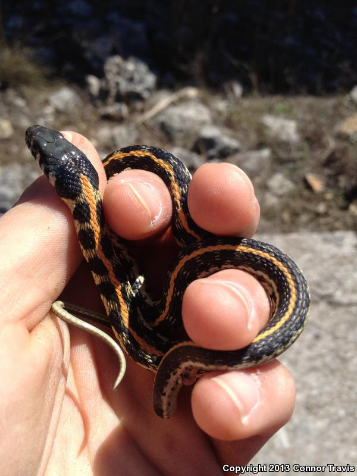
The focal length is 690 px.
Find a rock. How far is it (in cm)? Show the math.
Position in the image: (184, 118)
Edge pixels: (155, 122), (210, 112)
Apparent span = sqrt((210 - 155)^2 + (122 - 112)^2) = 56 px
Physical span: about 8.0 cm
Depth = focal length * physical span / apparent span = 690 * 8.0 / 56 = 98.6 cm
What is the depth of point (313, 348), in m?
0.71
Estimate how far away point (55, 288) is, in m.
0.45
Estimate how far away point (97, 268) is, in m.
0.48
